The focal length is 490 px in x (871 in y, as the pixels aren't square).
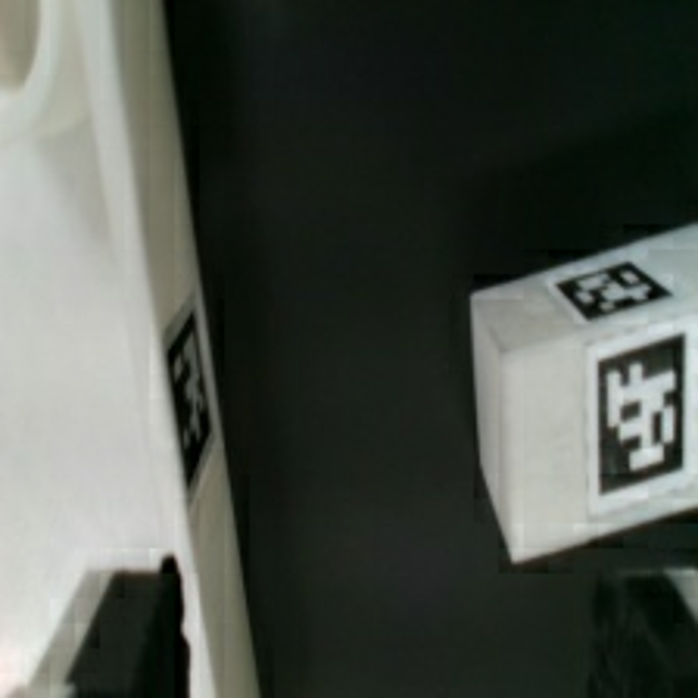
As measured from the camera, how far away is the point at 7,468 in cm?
14.3

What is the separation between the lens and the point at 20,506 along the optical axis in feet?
0.476

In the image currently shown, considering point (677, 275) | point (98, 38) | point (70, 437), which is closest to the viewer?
point (98, 38)

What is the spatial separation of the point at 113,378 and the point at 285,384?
0.157 ft

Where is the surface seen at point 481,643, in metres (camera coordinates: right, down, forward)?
(0.041, 0.055, 0.160)

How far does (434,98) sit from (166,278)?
0.071 m

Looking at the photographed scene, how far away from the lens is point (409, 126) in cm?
12.9

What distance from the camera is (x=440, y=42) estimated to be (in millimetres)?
126

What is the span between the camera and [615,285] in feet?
0.403

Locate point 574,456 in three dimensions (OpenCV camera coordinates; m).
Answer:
(0.051, 0.015, 0.115)

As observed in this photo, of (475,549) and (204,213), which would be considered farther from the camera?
(475,549)

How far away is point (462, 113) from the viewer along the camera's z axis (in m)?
0.129

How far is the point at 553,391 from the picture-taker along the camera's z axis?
11.2 centimetres

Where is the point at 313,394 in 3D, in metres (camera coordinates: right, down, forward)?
(-0.012, 0.008, 0.142)

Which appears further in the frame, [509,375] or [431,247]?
[431,247]

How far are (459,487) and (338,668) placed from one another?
52mm

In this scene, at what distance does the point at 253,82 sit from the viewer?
0.126 meters

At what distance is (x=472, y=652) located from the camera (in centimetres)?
16.0

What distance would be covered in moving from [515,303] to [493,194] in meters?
0.018

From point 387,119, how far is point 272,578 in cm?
8.5

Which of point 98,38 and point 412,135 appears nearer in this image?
point 98,38

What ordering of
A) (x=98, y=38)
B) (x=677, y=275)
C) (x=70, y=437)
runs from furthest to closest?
(x=70, y=437) → (x=677, y=275) → (x=98, y=38)
